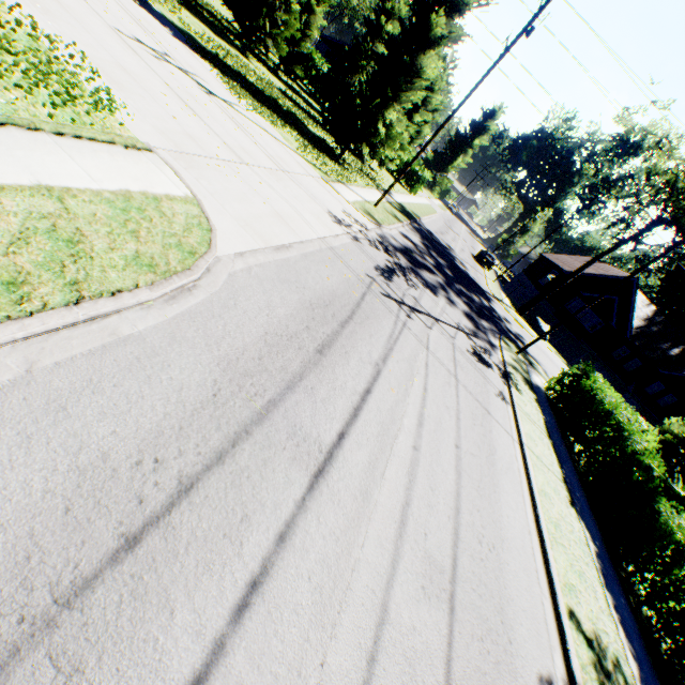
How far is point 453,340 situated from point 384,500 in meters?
9.18

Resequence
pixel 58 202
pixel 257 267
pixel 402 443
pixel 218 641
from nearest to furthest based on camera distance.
pixel 218 641, pixel 58 202, pixel 402 443, pixel 257 267

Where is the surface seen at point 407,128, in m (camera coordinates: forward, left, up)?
(28.22, -5.34, 17.59)

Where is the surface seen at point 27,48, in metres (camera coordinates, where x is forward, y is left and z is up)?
(6.61, 6.08, 5.67)

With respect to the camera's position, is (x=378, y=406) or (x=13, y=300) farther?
(x=378, y=406)

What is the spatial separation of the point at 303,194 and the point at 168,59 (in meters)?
6.75

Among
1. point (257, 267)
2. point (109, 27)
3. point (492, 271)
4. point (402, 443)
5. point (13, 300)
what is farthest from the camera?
point (492, 271)

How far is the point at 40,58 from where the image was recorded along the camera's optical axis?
6789 millimetres

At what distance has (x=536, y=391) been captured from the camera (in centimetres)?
1711

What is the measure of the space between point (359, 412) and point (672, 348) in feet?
171

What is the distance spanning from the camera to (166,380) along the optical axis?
419cm

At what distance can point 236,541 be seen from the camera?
11.6 ft

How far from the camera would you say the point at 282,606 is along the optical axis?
11.3 feet

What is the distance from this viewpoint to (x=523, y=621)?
571cm

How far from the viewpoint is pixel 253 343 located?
5641 mm

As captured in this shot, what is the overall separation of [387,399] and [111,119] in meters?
8.26

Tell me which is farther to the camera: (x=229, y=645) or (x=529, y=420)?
(x=529, y=420)

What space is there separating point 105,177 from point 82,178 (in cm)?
43

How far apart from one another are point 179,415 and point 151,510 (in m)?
1.07

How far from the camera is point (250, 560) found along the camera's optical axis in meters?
3.52

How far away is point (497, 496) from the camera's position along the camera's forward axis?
7.82 metres

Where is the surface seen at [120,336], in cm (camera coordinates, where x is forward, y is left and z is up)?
(416, 270, 7)

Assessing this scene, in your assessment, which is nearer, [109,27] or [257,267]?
[257,267]
